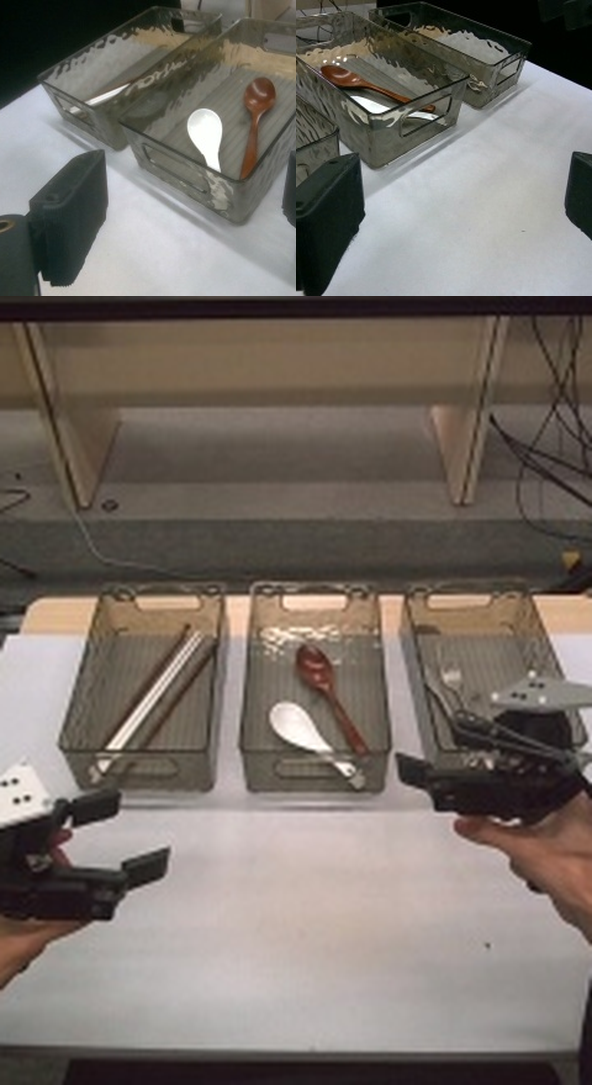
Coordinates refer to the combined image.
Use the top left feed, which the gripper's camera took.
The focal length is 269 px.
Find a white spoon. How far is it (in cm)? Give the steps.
Location: (204, 131)
Edge pixels: (191, 140), (221, 140)
Size in the image = 221 - 191 = 30 px
Actual size ≈ 3.5 cm
Distance = focal length × actual size / size in the image = 269 × 3.5 / 30 = 31.4 cm
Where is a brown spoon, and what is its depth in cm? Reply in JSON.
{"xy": [258, 100], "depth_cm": 34.8}
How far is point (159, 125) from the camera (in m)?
0.345
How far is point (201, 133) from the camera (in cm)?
32.8
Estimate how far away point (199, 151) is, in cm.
33.3
